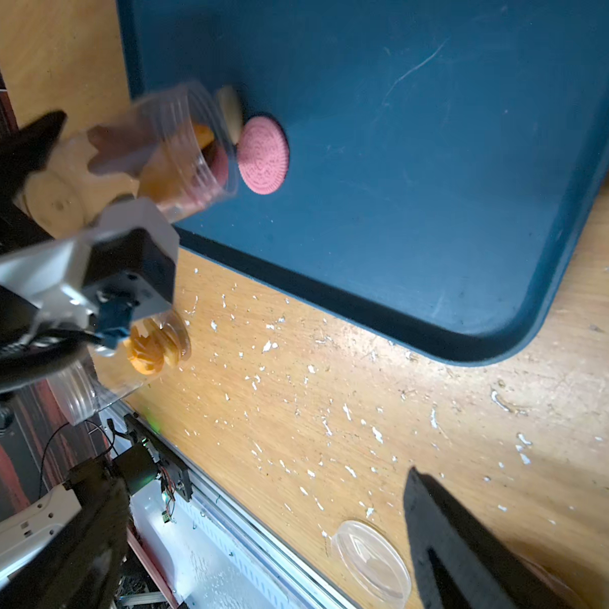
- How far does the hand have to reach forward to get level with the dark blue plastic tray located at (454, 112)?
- 9.8 centimeters
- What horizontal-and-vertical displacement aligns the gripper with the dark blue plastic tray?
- 7.8 centimeters right, 9.0 centimeters up
